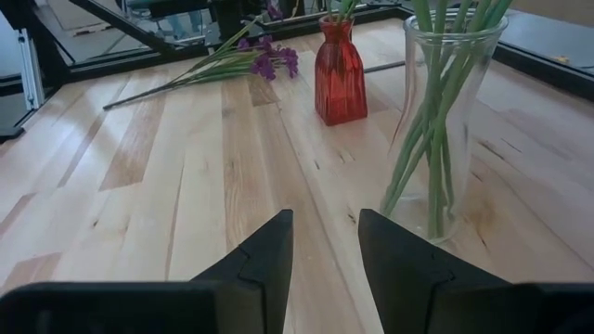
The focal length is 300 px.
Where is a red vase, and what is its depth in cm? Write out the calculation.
Pixel: (341, 101)
Edges: (333, 22), (342, 122)
Size in pixels = sqrt((342 - 333)^2 + (122 - 22)^2) = 100 px
True size: about 10.7 cm
Distance from the camera = focal length * true size / size in pixels = 300 * 10.7 / 100 = 32.1 cm
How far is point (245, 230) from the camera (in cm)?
24.9
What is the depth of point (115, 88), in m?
0.550
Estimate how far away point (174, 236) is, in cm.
25.4
